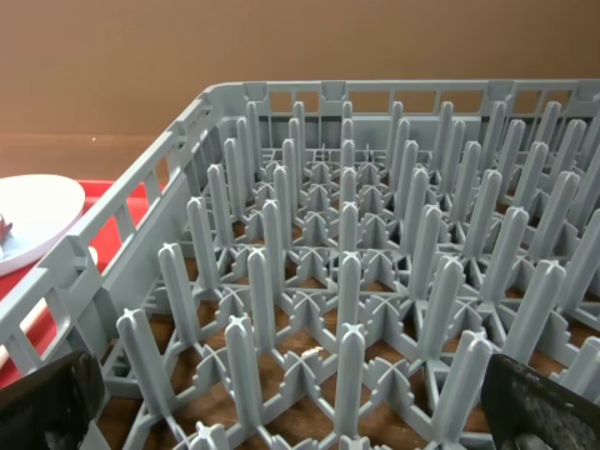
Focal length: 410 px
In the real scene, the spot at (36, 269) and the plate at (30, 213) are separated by 27.3 cm, point to point.
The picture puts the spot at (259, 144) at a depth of 47.3 cm.
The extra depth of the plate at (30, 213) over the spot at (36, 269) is 22.2 cm.
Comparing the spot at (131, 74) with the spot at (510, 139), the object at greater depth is the spot at (131, 74).
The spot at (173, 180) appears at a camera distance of 35.7 cm.
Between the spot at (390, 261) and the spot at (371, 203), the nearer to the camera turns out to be the spot at (390, 261).
